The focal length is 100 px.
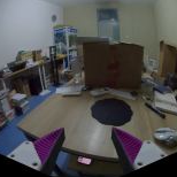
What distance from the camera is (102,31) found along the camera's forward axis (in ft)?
11.35

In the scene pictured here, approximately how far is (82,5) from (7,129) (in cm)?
487.6

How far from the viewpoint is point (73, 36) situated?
11.207ft

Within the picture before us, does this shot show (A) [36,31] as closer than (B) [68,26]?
Yes

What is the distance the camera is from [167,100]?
1.538 feet

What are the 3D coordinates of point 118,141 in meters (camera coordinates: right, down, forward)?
(0.037, 0.064, 0.104)

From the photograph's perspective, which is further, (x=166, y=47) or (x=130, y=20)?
(x=130, y=20)

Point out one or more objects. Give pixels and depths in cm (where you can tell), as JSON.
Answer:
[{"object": "mouse", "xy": [166, 137]}, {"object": "dark round mat", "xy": [109, 111], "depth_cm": 46.4}, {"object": "wooden table", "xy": [73, 117], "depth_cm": 42.8}, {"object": "reddish glow", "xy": [84, 161], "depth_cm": 46.3}, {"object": "large cardboard box", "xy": [112, 63], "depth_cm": 64.3}]

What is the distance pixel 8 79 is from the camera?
1743mm

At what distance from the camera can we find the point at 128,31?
10.216ft

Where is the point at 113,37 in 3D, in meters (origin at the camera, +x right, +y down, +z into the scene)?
(0.950, -1.957, 3.411)

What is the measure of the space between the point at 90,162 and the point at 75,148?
11.90 inches

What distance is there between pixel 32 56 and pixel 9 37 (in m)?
0.91

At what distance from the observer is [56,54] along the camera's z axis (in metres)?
3.17

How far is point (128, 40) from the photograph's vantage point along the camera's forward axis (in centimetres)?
325.4

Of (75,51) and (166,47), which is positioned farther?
(75,51)

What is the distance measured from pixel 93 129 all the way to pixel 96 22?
412.0cm

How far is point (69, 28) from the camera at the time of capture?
3179 mm
